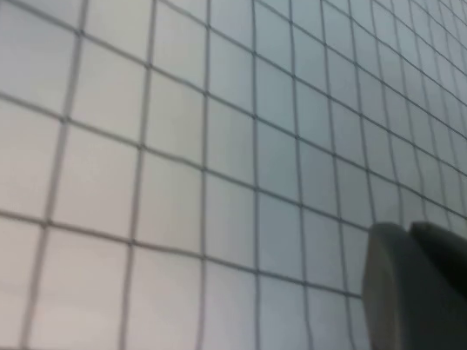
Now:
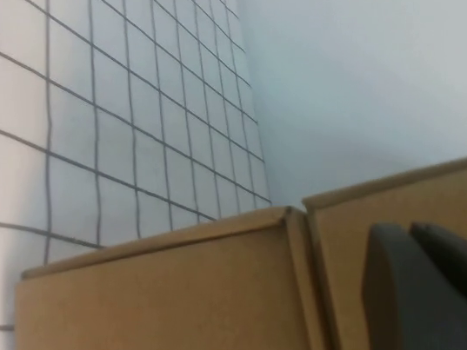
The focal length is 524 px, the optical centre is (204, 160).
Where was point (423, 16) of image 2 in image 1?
out of view
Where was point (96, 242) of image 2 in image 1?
hidden
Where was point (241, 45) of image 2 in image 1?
out of view
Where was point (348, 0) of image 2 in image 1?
out of view
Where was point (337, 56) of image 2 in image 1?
out of view
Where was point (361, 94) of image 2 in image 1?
out of view
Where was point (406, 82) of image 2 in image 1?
out of view
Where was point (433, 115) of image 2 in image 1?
out of view
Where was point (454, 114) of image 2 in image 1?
out of view
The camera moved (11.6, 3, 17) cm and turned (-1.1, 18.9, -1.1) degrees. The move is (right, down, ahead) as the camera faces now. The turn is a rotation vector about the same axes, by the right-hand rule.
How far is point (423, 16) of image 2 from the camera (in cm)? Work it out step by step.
Same point in image 1: out of view, so can't triangulate
Depth ~ 57.9 cm
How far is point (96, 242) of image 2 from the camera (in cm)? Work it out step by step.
Same point in image 1: hidden, so can't triangulate
Depth ~ 31.6 cm
